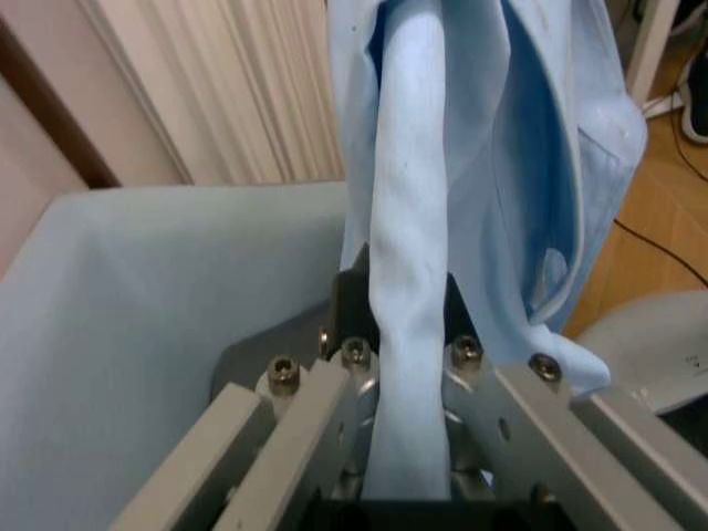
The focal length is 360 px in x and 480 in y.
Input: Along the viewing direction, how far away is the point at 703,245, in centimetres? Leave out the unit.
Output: 113
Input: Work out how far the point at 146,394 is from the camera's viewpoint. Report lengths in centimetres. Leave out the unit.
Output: 62
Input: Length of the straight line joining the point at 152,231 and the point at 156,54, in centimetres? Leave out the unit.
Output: 53
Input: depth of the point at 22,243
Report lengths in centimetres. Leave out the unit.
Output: 58
